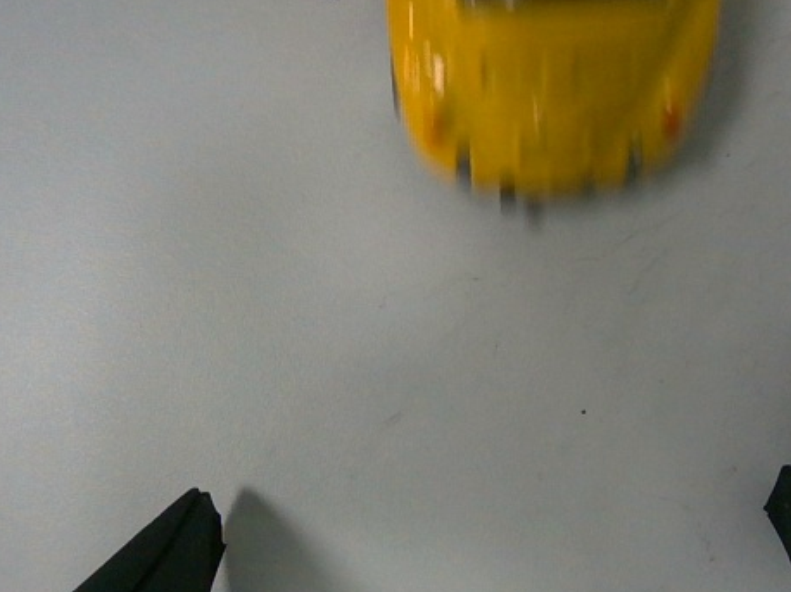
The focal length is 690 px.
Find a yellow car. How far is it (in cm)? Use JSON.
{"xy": [553, 45], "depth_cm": 8.6}
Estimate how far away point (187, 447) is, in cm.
10.7
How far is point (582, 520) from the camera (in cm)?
10.7
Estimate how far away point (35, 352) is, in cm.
10.9
